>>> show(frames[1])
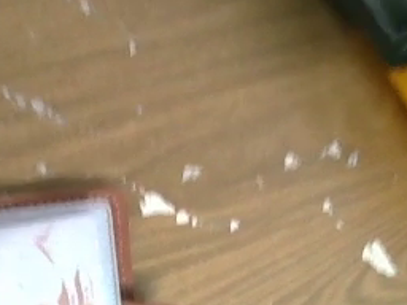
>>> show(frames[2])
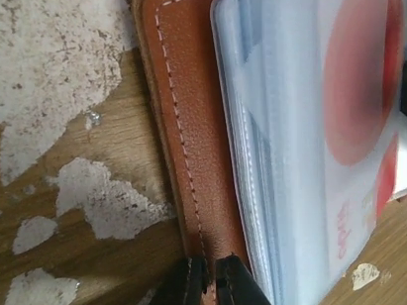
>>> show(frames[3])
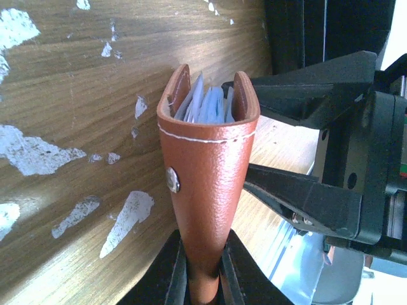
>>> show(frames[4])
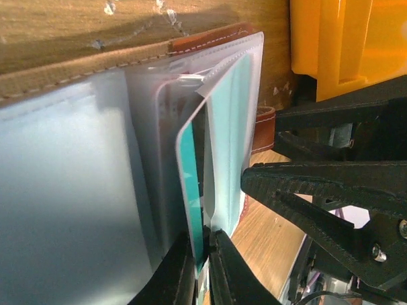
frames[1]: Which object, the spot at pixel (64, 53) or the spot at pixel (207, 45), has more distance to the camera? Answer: spot at pixel (207, 45)
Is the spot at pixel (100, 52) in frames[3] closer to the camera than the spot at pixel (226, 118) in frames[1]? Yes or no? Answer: yes
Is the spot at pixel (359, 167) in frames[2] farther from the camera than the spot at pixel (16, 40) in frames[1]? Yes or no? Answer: no
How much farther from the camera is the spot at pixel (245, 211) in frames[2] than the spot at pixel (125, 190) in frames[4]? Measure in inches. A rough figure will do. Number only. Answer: 1
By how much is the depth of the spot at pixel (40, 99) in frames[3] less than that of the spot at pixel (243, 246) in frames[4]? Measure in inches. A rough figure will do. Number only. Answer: 4
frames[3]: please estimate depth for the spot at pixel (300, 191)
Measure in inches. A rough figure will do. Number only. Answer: 4
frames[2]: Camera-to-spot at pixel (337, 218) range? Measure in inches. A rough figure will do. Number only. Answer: 4
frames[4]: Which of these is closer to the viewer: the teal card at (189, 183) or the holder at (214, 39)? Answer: teal card
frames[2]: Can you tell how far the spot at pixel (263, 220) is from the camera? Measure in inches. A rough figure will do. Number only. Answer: 4
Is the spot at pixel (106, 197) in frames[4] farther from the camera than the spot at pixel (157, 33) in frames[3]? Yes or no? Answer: no
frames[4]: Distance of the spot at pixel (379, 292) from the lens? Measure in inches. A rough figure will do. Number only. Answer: 14
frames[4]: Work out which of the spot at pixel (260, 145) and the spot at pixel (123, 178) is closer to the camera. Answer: spot at pixel (123, 178)
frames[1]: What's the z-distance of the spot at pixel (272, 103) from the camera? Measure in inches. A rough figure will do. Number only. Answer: 10
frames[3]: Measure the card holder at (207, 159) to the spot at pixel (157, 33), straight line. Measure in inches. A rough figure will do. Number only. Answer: 3
